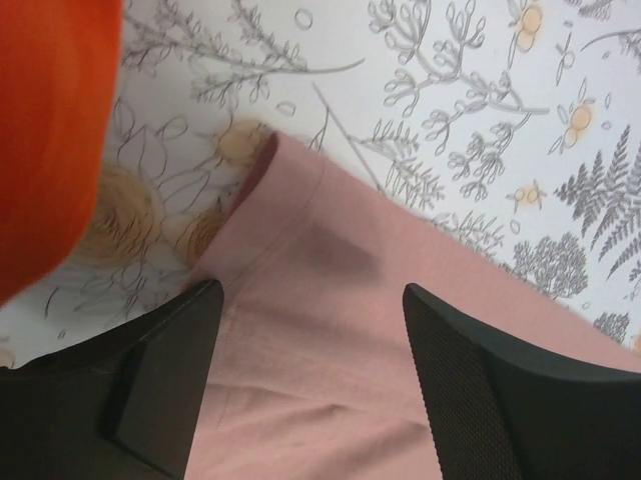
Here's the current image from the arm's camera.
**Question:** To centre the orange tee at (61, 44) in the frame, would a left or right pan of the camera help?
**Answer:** Left.

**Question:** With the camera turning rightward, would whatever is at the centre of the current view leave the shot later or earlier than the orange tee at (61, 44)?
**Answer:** Later.

